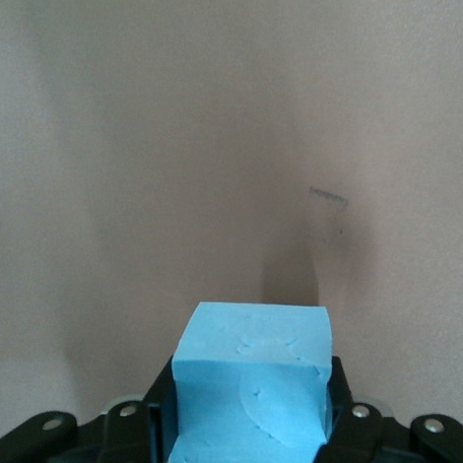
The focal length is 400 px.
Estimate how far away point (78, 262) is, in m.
0.229
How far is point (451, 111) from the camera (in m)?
0.175
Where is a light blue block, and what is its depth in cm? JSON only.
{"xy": [252, 361], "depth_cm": 13.5}
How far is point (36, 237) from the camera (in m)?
0.233
